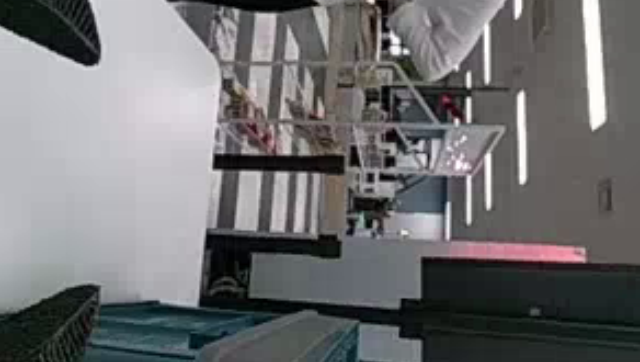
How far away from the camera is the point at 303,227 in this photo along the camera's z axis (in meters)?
5.122

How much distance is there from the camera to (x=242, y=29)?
3.157 meters

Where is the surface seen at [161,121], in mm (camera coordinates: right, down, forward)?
(-188, -70, 547)

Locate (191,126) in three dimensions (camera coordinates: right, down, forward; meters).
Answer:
(-0.175, -0.075, 0.634)

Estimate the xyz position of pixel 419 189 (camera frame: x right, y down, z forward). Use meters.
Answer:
(1.163, 0.101, 5.714)

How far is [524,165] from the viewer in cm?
540.6

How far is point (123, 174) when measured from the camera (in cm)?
47.2

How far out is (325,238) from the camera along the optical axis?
1.744 metres

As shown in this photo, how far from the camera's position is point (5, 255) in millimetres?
322

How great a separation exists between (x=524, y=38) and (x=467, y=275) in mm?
5234

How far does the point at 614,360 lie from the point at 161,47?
4.666 ft

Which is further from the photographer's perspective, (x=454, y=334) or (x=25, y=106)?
(x=454, y=334)

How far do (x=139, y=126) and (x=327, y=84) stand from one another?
5.167m

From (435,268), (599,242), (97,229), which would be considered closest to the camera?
(97,229)

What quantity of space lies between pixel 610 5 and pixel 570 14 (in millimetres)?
738

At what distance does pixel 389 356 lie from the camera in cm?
209.6

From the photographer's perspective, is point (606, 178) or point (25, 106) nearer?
point (25, 106)

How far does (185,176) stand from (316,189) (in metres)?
5.250

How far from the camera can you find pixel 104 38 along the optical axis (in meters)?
0.434

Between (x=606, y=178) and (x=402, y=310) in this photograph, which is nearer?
(x=402, y=310)

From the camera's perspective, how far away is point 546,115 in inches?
197.27

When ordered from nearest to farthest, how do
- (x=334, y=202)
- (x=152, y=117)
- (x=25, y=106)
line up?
1. (x=25, y=106)
2. (x=152, y=117)
3. (x=334, y=202)

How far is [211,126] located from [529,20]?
598.2 centimetres
